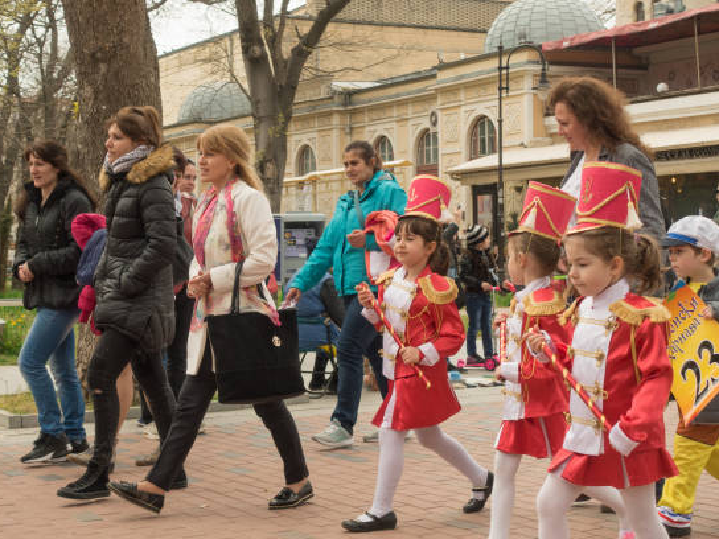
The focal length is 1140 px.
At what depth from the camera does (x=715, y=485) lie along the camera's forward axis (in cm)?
643

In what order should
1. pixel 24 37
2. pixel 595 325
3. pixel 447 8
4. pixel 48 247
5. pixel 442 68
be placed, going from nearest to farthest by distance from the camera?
1. pixel 595 325
2. pixel 48 247
3. pixel 24 37
4. pixel 442 68
5. pixel 447 8

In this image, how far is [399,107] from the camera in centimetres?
4658

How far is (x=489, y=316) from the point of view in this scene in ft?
44.4

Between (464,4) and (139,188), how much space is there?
61421 millimetres

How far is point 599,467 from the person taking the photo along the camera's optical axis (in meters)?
3.97

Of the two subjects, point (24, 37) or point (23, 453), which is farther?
point (24, 37)

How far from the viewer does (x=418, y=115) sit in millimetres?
45628

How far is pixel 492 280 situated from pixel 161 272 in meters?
7.56

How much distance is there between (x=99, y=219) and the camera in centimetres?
705

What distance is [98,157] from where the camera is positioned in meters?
9.71

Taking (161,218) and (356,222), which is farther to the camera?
(356,222)

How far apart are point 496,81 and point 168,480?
3600 centimetres

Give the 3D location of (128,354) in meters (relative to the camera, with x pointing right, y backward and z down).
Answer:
(-1.26, -6.24, 0.47)

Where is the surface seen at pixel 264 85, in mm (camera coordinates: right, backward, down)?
(-2112, -25516, -4123)

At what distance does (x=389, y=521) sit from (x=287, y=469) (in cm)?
78

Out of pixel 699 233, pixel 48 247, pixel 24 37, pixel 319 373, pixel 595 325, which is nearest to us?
pixel 595 325

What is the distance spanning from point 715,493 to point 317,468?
2.36 m

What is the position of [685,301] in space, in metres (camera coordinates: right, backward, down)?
(1.50, -5.23, 0.15)

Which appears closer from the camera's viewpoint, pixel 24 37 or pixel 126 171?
pixel 126 171

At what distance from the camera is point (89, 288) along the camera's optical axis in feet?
22.2

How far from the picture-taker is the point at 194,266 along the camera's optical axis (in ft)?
19.7

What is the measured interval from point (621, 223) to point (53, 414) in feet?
14.7
